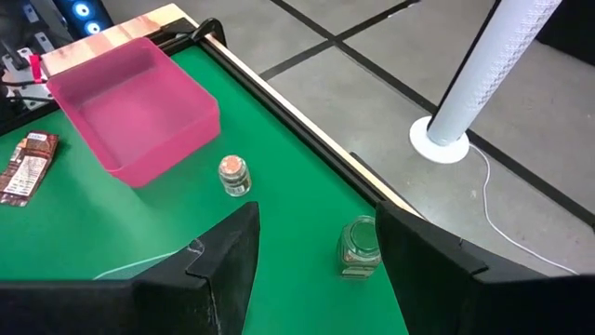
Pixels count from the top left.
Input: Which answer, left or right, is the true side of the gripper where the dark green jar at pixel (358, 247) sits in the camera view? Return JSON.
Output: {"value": "right"}
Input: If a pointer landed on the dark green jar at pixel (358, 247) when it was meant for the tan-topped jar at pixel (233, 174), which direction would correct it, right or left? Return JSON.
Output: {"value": "left"}
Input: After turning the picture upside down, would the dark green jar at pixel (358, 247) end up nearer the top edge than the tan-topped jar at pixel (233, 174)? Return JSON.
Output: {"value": "yes"}
